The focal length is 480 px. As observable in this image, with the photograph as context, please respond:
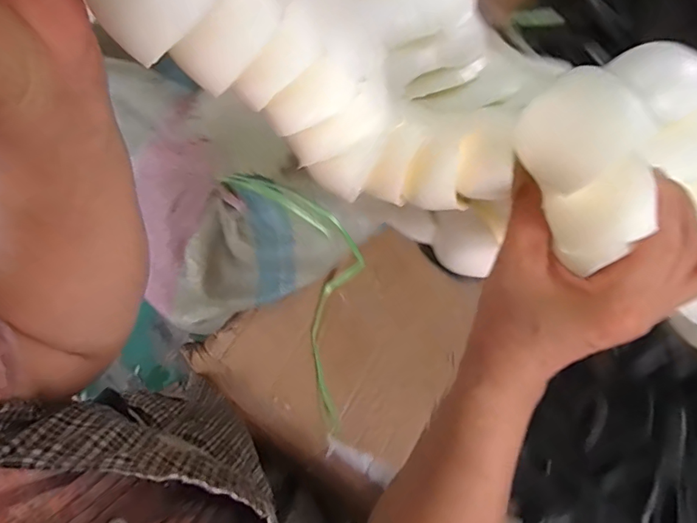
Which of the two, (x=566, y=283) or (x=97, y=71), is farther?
(x=566, y=283)

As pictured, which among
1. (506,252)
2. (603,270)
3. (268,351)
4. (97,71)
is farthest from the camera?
(268,351)

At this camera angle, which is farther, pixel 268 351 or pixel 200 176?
pixel 268 351

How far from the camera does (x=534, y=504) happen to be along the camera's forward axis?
658mm

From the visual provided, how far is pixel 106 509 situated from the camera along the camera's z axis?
26.0 centimetres

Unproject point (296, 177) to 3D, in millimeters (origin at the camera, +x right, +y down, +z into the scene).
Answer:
(-84, -136, 768)

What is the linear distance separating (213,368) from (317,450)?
0.202 m

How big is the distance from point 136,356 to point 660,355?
128.7cm

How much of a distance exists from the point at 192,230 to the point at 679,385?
2.287 ft

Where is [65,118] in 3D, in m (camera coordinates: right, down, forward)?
(-0.095, -0.048, 0.161)

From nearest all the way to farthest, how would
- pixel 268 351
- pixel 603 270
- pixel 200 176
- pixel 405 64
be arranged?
1. pixel 603 270
2. pixel 405 64
3. pixel 200 176
4. pixel 268 351

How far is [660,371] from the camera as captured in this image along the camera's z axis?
66.7 centimetres

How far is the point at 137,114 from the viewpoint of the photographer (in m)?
0.610

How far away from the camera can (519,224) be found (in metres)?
0.251

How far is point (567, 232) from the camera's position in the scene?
203 mm

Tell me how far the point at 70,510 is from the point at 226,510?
0.103 metres

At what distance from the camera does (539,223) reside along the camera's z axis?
0.246 metres

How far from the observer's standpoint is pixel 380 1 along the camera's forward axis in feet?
0.904

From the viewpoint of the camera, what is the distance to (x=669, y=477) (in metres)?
0.595

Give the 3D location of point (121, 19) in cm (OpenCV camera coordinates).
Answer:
(-6.4, -6.8, 13.4)

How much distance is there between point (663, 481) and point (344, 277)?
0.495 meters

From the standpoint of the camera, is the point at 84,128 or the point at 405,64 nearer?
the point at 84,128

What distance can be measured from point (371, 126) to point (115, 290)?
0.176 m
